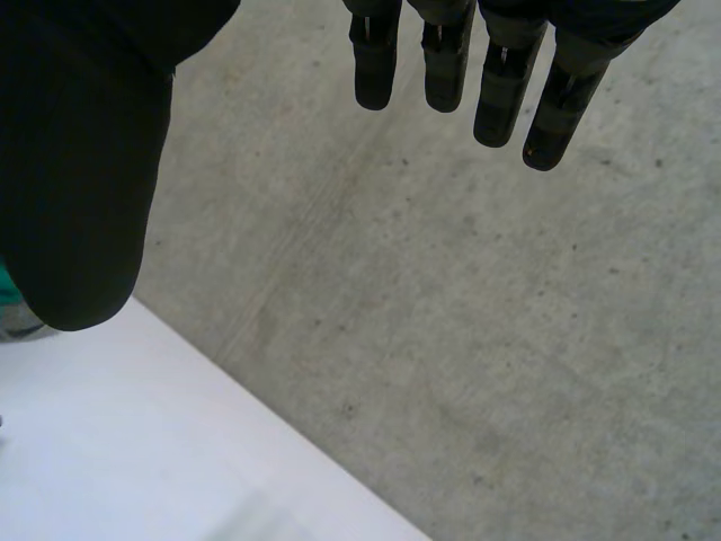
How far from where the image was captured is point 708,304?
1.832 feet

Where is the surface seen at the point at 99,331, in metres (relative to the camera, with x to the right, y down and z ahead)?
(-0.342, 0.087, 0.586)

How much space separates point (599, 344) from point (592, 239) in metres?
0.140

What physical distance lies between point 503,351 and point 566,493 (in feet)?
0.658

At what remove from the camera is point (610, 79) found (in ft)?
1.971

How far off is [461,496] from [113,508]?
44.5 centimetres

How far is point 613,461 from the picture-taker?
0.572 meters

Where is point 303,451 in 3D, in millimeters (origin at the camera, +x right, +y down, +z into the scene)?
(-75, 260, 624)

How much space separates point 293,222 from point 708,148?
575mm

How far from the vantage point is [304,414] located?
67.3 centimetres

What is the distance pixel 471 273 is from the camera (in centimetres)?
62.9

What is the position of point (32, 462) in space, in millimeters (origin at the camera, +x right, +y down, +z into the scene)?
(-260, 157, 352)

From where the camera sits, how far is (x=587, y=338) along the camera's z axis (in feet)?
1.931

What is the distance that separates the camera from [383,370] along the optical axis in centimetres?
64.9

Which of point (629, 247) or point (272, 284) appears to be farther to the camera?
point (272, 284)

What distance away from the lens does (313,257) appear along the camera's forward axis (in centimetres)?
68.5

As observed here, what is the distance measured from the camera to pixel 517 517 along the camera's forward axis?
59.5 cm

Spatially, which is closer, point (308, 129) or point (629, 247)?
point (629, 247)

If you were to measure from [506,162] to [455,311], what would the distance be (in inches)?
8.76

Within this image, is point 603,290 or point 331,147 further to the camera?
point 331,147

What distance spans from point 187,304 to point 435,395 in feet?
1.382
